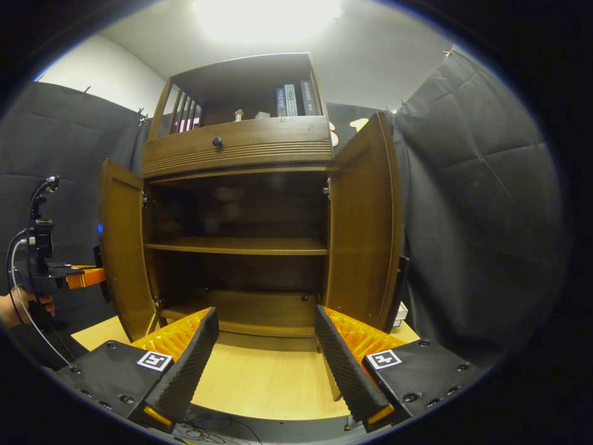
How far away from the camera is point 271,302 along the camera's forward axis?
0.819ft

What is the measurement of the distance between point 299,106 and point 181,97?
0.195 meters

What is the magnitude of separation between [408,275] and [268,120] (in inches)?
15.08

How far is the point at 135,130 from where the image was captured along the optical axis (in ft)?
1.067

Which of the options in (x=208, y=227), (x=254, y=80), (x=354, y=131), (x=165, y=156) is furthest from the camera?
(x=354, y=131)

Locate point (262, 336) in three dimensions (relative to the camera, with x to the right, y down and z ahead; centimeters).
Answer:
(-3.3, 14.8, 18.9)

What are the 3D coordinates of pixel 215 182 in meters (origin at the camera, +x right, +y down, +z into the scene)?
(-0.084, -0.049, 0.191)

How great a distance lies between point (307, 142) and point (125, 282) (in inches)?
8.23

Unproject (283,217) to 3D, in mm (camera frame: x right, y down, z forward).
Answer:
(-20, -9, 297)

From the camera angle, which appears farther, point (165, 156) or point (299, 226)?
point (299, 226)

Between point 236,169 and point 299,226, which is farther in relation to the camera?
point 299,226

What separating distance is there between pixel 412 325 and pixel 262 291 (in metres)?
0.291

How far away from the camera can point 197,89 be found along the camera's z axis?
0.707ft

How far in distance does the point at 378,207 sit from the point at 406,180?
0.356 meters

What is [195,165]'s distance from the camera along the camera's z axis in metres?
0.152

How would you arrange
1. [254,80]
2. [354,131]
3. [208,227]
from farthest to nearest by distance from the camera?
[354,131] → [208,227] → [254,80]

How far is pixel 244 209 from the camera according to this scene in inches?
11.62

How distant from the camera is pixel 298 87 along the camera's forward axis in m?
0.208

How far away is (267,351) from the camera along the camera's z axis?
162 millimetres

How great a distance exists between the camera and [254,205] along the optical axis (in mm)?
295

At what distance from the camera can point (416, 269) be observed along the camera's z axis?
31.8 centimetres

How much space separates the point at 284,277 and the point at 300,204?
0.130 meters

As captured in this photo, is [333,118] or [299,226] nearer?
[299,226]
